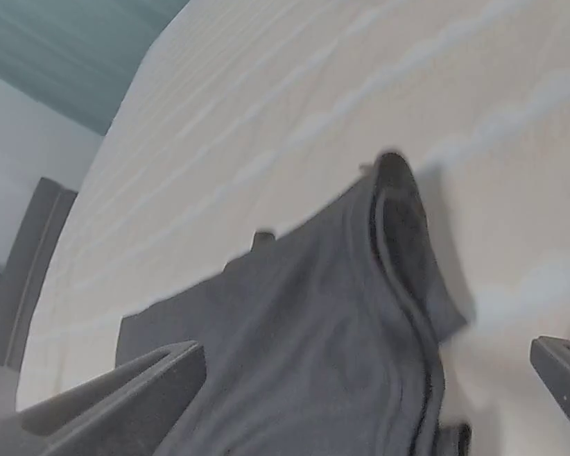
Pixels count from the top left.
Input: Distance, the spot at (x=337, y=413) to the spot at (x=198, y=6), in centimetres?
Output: 115 cm
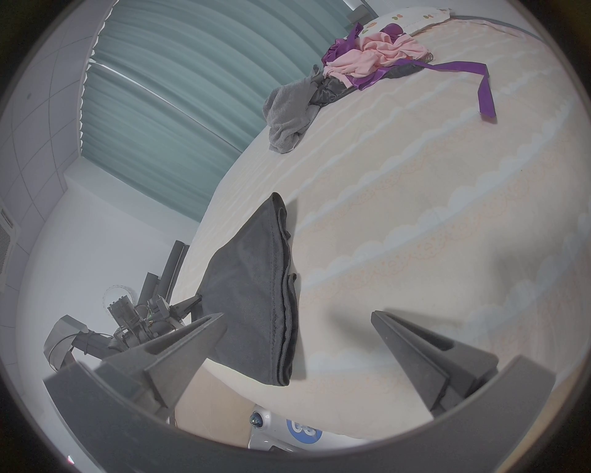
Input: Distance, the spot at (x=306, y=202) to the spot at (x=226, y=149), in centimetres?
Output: 176 cm
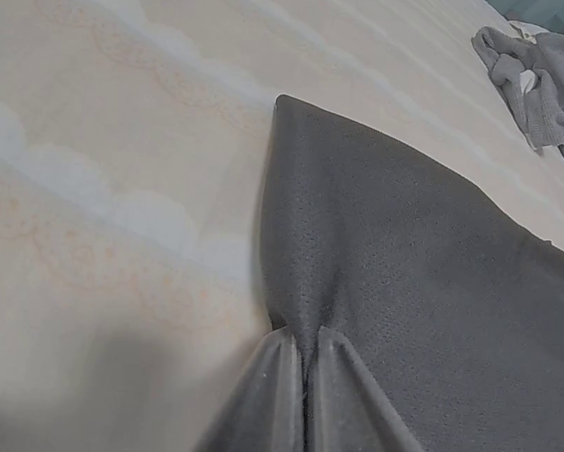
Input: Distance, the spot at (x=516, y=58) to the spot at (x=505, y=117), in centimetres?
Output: 17 cm
